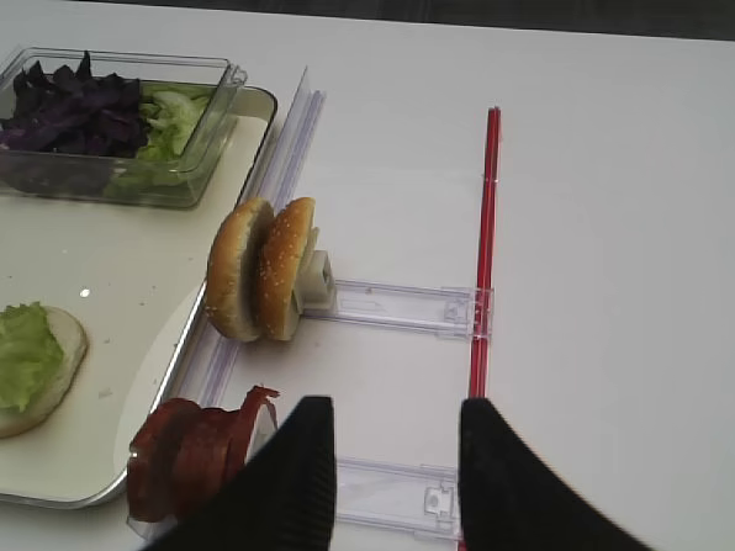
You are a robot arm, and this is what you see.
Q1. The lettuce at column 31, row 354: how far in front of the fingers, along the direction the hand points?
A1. About 222 millimetres.

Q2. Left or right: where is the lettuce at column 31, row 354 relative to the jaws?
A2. Left.

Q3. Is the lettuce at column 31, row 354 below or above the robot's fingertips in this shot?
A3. Above.

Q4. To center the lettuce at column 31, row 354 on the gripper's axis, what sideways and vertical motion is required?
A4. 217 millimetres left; 102 millimetres down.

